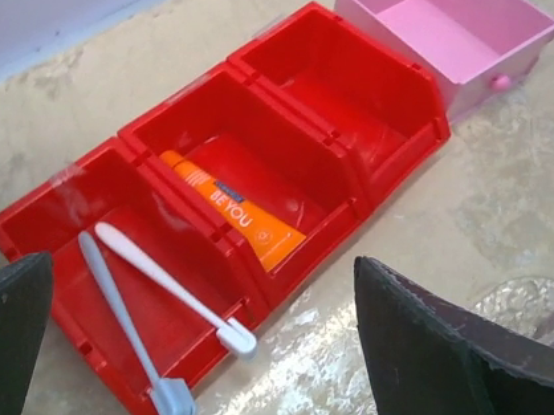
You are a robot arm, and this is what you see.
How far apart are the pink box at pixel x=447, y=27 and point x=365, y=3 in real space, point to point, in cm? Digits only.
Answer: 10.6
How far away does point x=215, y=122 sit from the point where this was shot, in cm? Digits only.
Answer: 48.5
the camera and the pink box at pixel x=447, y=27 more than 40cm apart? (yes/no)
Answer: Yes
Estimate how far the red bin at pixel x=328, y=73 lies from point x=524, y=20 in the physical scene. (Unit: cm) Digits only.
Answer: 20.9
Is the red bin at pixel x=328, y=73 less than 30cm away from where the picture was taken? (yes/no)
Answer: No
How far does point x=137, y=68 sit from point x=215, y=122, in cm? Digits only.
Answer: 13.0
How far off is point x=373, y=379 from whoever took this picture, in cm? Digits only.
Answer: 13.2
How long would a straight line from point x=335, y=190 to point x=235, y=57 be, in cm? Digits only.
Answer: 14.7
